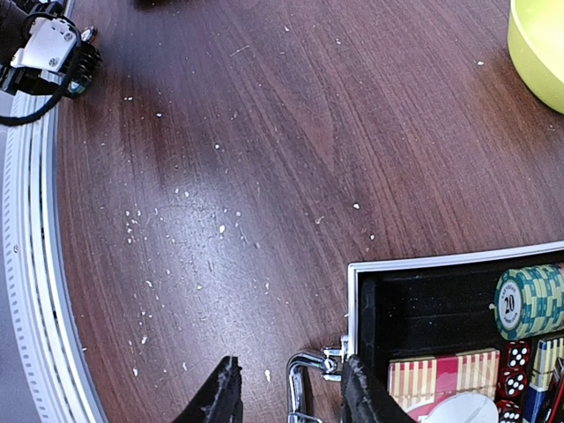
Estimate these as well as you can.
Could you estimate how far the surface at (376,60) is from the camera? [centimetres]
19.7 cm.
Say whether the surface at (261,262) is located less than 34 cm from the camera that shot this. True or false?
True.
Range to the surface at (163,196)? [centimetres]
21.9 cm.
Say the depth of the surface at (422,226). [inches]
6.7 in.
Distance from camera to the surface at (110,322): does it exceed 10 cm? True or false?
True.
